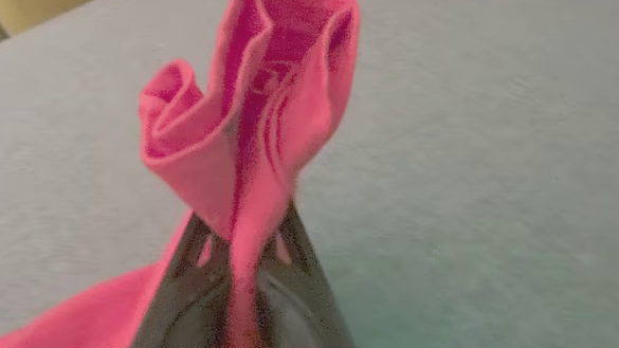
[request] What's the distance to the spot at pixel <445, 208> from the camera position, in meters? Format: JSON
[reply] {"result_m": 0.194}
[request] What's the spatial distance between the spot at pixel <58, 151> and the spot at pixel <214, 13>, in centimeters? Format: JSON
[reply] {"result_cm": 12.6}
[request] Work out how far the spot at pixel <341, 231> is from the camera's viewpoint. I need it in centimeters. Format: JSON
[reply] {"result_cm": 19.1}
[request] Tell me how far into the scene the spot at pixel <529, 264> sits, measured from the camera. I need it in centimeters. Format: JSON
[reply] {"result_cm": 17.8}
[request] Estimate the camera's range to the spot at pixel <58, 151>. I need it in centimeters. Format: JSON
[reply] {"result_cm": 23.1}
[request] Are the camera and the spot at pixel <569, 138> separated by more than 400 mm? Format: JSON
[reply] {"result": false}
